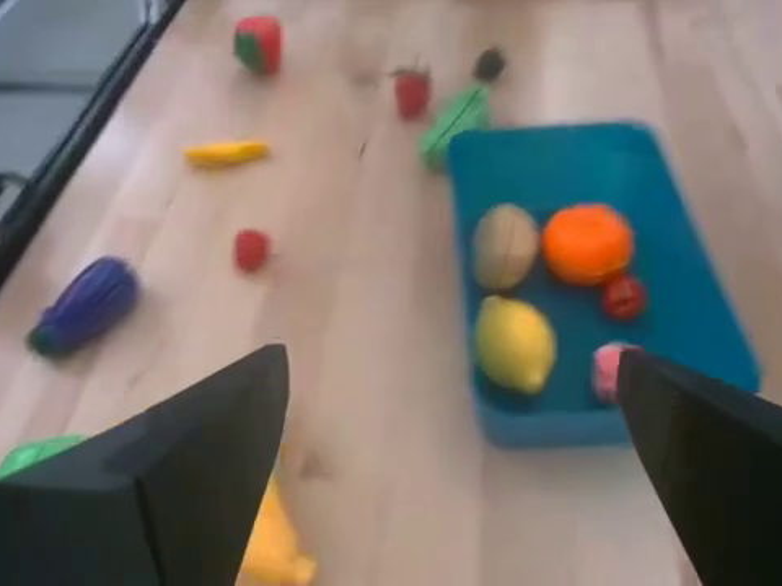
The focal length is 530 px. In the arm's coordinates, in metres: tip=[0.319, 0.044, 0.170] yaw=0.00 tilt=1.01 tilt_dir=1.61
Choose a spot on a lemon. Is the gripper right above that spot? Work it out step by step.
Lemon: pixel (514, 327)
Going straight down, the gripper lands at: (453, 561)
Offset right in the image ≈ 0.036 m
Offset up in the image ≈ 0.101 m
Image right, in the arm's axes = (cos(yaw), sin(yaw)) = (cos(0.00), sin(0.00)) = (1.000, 0.000)
Image up, in the arm's axes = (-sin(yaw), cos(yaw)) = (0.000, 1.000)
Move = offset right × image right + offset up × image up = 0.036 × (1.000, 0.000) + 0.101 × (0.000, 1.000) = (0.036, 0.101) m
Target = tip + move = (0.319, 0.044) + (0.036, 0.101) = (0.355, 0.145) m
Length of the move = √(0.036² + 0.101²) = 0.107 m
Lined up (within 0.02 m)? 0.107 ≥ 0.02, so no
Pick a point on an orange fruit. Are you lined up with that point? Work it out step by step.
Orange fruit: pixel (585, 238)
Going straight down, the gripper lands at: (453, 561)
Offset right in the image ≈ 0.085 m
Offset up in the image ≈ 0.162 m
Image right, in the arm's axes = (cos(yaw), sin(yaw)) = (cos(0.00), sin(0.00)) = (1.000, 0.000)
Image up, in the arm's axes = (-sin(yaw), cos(yaw)) = (0.000, 1.000)
Move = offset right × image right + offset up × image up = 0.085 × (1.000, 0.000) + 0.162 × (0.000, 1.000) = (0.085, 0.162) m
Target = tip + move = (0.319, 0.044) + (0.085, 0.162) = (0.404, 0.206) m
Length of the move = √(0.085² + 0.162²) = 0.183 m
Lined up (within 0.02 m)? 0.183 ≥ 0.02, so no
